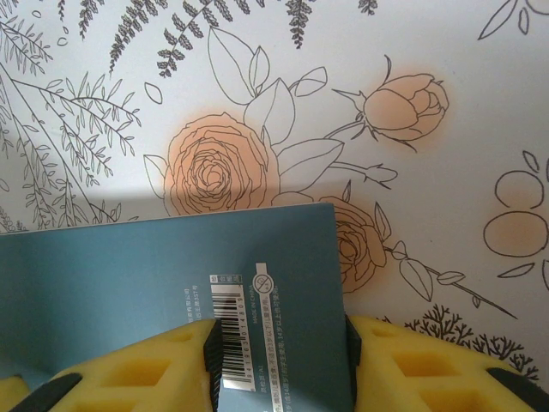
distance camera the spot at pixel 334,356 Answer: 85 millimeters
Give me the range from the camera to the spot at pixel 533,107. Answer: 72 millimeters
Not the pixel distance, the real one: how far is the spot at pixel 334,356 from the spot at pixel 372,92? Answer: 68 millimeters
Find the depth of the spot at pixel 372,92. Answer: 84 millimeters
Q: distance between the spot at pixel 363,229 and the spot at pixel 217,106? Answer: 56 millimeters
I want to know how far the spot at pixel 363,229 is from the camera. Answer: 89 millimeters
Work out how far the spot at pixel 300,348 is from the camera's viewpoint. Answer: 87 millimeters
